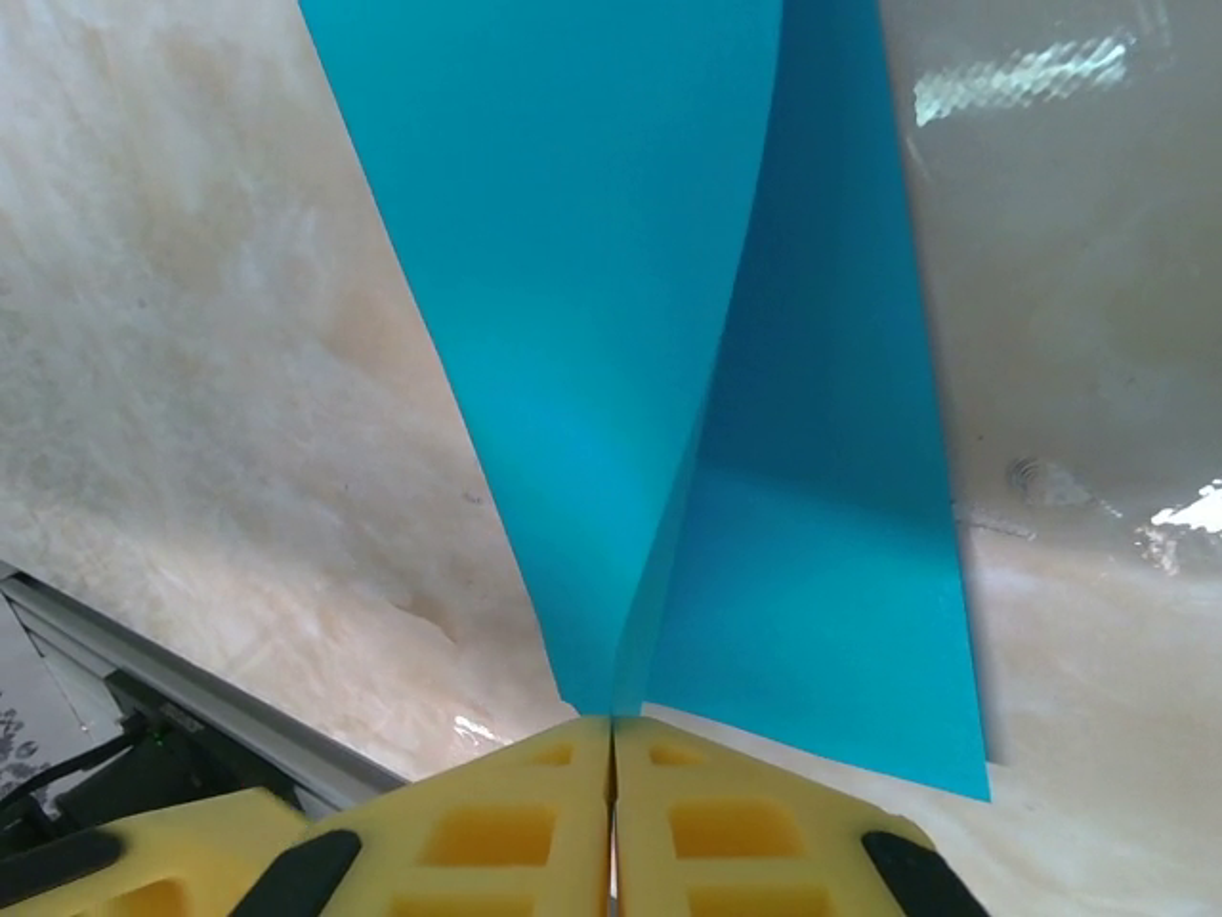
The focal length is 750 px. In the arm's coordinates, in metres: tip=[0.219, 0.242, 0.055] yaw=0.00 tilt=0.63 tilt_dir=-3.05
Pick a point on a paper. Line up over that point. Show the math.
Paper: pixel (732, 535)
Spot straight below the gripper: (778, 565)
Error right in the picture ≈ -0.009 m
Error up in the picture ≈ 0.003 m
Picture right, in the arm's axes = (cos(yaw), sin(yaw)) = (cos(0.00), sin(0.00)) = (1.000, 0.000)
Picture up, in the arm's axes = (-sin(yaw), cos(yaw)) = (0.000, 1.000)
Move = error right × picture right + error up × picture up = -0.009 × (1.000, 0.000) + 0.003 × (0.000, 1.000) = (-0.009, 0.003) m
Target = tip + move = (0.219, 0.242) + (-0.009, 0.003) = (0.210, 0.245) m
Distance to move = √((-0.009)² + 0.003²) = 0.009 m
Already lined up (within 0.02 m)? 0.009 < 0.02, so yes
